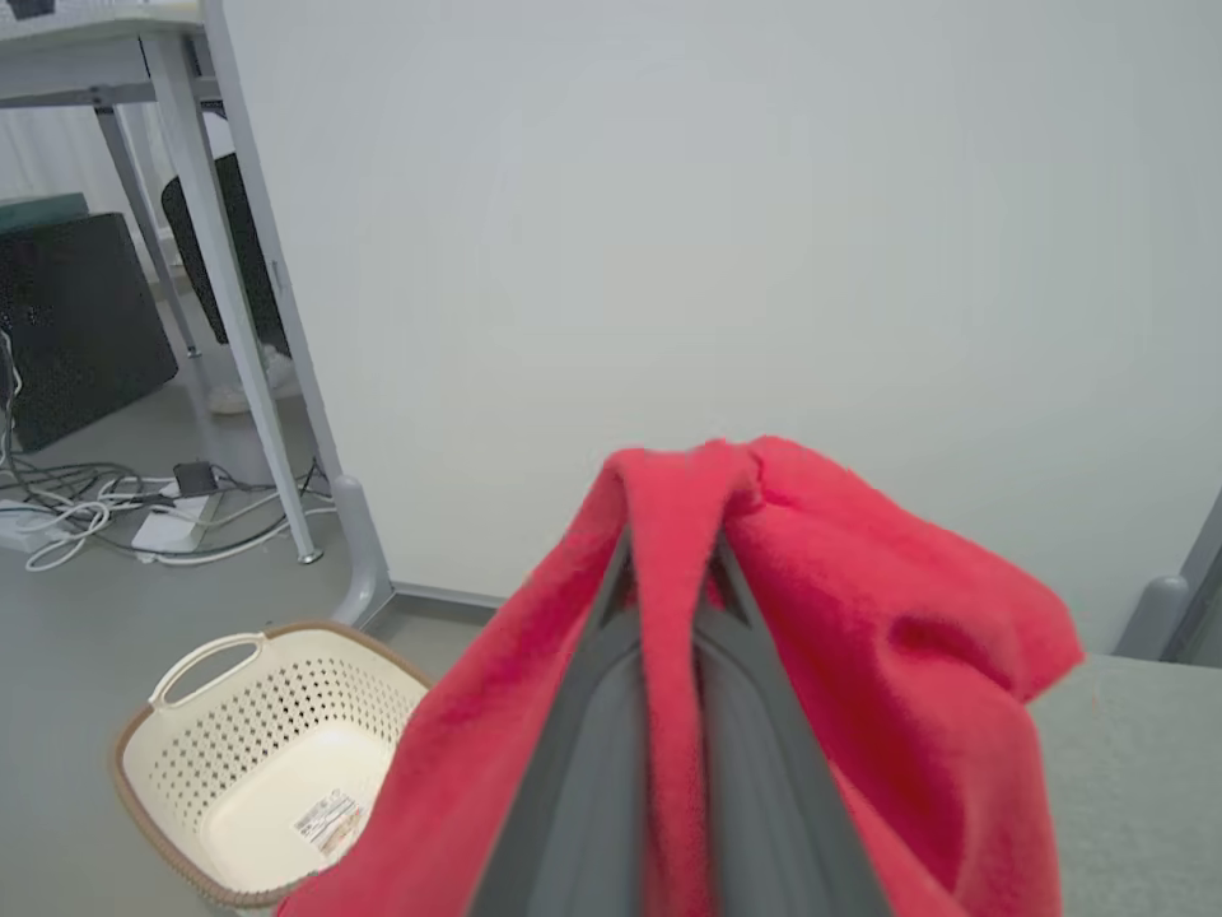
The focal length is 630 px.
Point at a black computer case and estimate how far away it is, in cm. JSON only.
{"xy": [49, 317], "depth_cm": 147.1}
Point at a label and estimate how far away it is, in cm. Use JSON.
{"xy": [326, 823], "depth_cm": 66.0}
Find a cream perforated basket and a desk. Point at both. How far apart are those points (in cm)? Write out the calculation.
Cream perforated basket: at (304, 708), depth ≈ 73.1 cm
Desk: at (23, 50), depth ≈ 73.0 cm
Gap in the image plane ≈ 91.0 cm
Depth gap = 73.1 - 73.0 = 0.1 cm
Total distance = √(gap in the image plane² + depth gap²) = √(91.0² + 0.1²) = 91.0 cm
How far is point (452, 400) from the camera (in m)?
0.725
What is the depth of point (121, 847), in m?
0.647
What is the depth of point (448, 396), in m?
0.723
